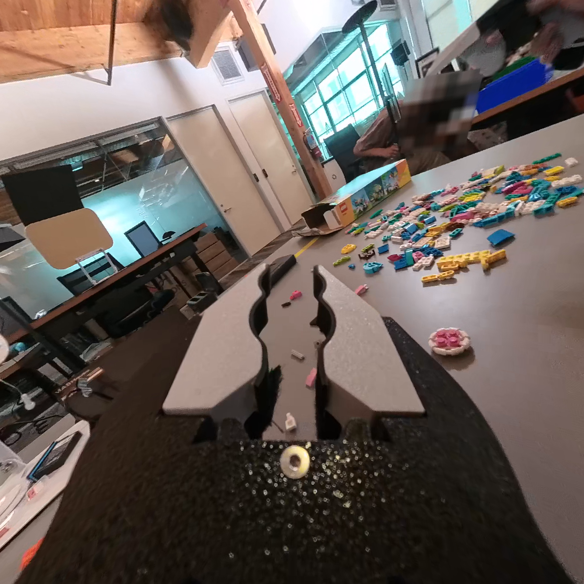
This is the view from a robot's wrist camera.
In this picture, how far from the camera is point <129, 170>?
3371 millimeters.
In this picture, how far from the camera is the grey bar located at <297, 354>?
274 millimeters.
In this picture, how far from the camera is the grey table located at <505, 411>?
142 millimeters.
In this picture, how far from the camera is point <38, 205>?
1153 millimeters.
